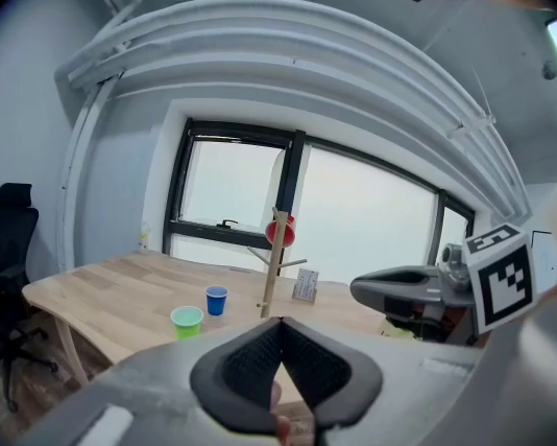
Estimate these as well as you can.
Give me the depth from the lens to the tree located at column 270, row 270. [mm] 339 millimeters.
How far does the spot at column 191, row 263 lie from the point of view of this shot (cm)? 81.7 centimeters.
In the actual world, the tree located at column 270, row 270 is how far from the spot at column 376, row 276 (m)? 0.221 meters.
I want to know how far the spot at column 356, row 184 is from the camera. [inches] 50.0 inches.
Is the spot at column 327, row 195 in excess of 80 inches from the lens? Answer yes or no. No.
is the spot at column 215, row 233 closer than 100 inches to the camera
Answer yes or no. Yes.
